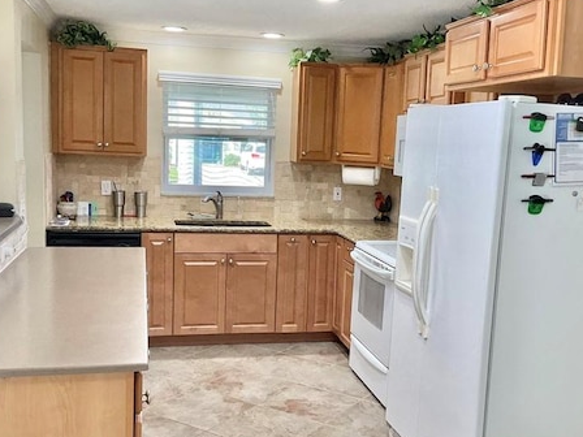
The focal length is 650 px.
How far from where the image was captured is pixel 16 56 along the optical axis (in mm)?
3649

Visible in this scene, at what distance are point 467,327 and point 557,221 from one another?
0.54 metres

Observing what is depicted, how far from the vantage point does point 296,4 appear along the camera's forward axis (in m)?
3.85

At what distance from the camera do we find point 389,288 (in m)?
3.64

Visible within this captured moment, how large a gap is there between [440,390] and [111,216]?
3197 mm

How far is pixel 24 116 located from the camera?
444 centimetres

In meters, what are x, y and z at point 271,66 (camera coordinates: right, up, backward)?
(-0.16, 1.24, -5.32)

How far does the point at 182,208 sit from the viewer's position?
5297mm

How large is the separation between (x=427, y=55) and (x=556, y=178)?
199cm

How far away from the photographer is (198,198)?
532cm

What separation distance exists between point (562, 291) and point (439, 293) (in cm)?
50

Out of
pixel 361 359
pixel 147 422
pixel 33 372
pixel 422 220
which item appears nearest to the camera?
pixel 33 372

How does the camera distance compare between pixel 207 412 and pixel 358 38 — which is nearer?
pixel 207 412

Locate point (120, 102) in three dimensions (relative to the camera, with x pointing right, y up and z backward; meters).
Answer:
(-1.25, 0.85, -4.82)

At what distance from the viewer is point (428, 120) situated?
2.91m

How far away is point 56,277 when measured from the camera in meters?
2.95

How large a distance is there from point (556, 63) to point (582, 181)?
1.56 feet

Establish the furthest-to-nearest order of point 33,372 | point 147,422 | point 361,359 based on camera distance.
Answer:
point 361,359 → point 147,422 → point 33,372

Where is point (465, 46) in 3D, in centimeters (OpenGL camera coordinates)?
(88, 87, -325)

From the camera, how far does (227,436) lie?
11.1ft

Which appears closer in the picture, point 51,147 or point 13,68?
point 13,68

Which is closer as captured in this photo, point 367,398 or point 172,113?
point 367,398

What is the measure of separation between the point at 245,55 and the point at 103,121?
1.26m
